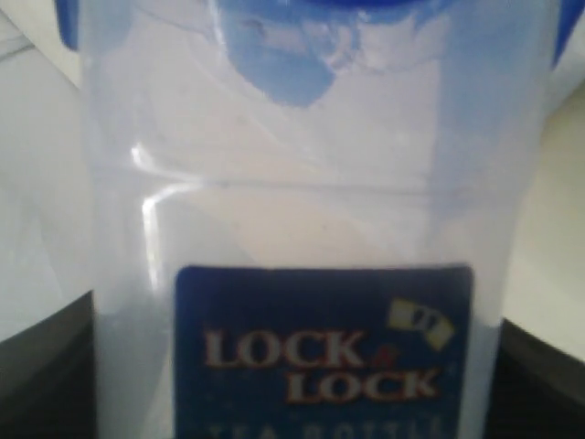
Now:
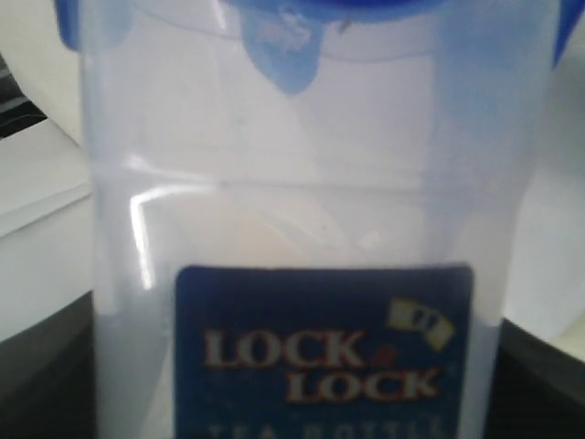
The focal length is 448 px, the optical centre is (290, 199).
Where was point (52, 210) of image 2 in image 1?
out of view
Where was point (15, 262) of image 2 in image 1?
out of view
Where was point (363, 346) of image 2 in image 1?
on the gripper
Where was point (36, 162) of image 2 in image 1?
out of view
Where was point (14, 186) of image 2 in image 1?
out of view
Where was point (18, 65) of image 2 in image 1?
out of view
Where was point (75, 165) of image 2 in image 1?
out of view
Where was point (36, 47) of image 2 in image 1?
out of view
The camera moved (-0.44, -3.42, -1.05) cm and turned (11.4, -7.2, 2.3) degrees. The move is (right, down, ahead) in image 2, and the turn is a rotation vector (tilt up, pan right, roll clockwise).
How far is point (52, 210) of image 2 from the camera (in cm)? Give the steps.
In image 1: out of view, so can't triangulate
Depth ≈ 58.0 cm
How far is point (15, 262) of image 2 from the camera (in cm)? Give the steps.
In image 1: out of view, so can't triangulate
Depth ≈ 52.5 cm
